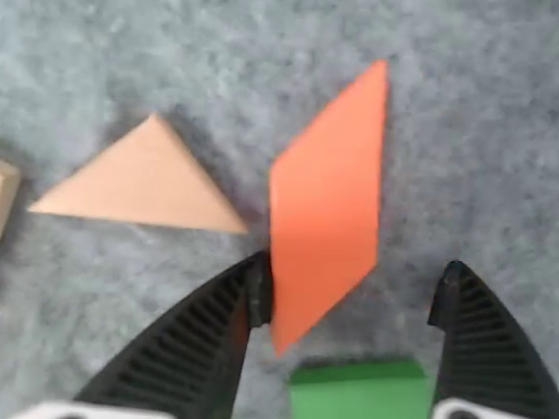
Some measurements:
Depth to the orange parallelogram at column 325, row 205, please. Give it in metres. 0.109 metres
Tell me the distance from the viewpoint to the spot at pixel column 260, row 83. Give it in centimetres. 10.8 centimetres
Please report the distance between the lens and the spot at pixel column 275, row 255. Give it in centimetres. 11.3 centimetres
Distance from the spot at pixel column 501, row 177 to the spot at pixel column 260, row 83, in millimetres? 66 millimetres
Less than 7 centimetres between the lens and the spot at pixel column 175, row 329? no
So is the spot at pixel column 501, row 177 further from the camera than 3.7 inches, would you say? yes
